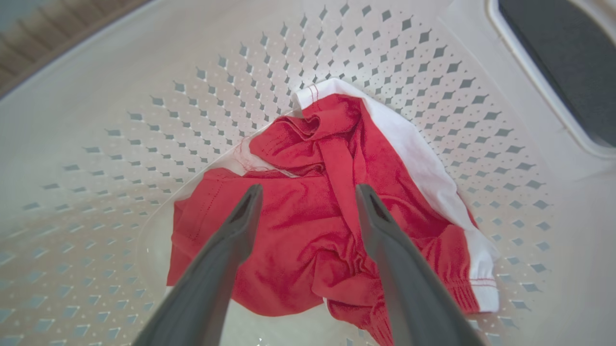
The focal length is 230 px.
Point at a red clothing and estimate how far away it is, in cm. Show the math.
Location: (298, 230)
Edge pixels: (323, 299), (375, 99)
Apparent span = sqrt((375 - 323)^2 + (299 - 99)^2) = 207 px
True span ≈ 16.0 cm
Distance from the camera = focal length * true span / apparent span = 230 * 16.0 / 207 = 17.8 cm
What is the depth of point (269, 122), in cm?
21.0
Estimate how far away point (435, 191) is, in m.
0.18
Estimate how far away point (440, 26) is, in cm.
12.6
